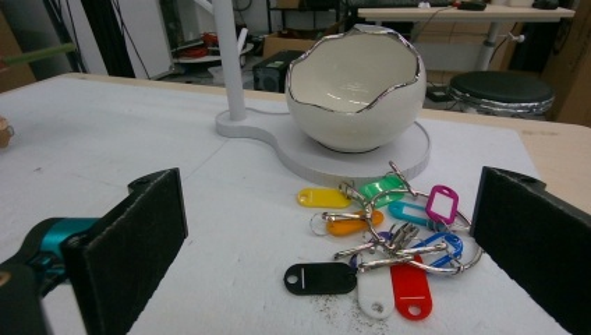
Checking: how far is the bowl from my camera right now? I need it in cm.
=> 34.0 centimeters.
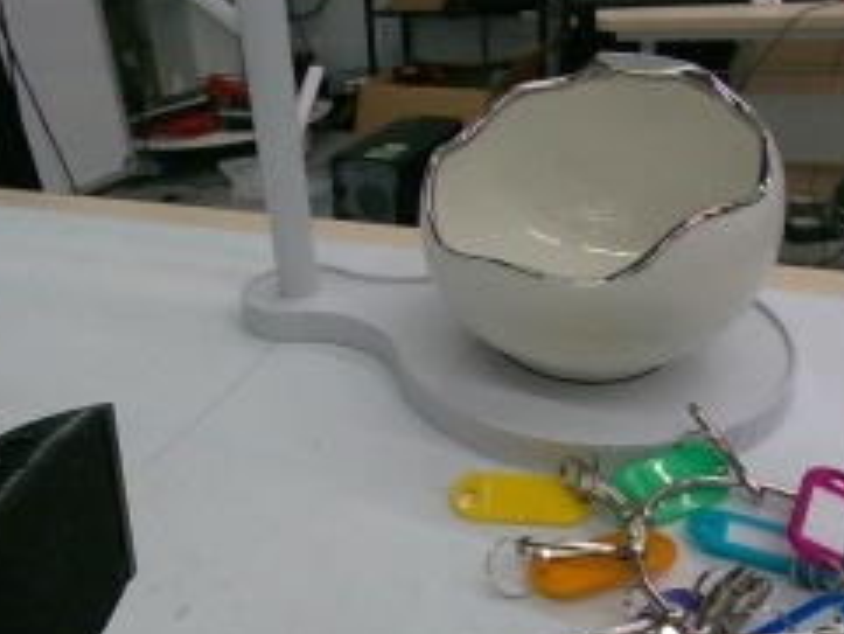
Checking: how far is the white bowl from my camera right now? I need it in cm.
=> 33.2 centimeters.
